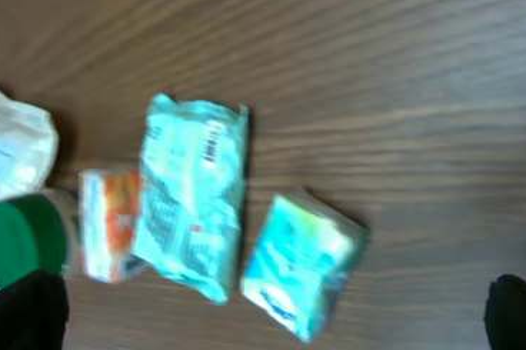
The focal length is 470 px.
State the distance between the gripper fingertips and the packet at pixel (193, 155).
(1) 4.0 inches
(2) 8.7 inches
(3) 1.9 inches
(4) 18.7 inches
2
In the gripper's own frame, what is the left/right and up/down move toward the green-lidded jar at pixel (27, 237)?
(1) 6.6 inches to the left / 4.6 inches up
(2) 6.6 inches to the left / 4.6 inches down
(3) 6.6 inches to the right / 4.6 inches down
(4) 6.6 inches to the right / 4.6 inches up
2
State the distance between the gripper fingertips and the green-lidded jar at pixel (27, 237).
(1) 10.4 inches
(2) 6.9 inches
1
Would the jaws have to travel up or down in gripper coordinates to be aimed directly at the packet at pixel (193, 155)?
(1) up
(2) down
2
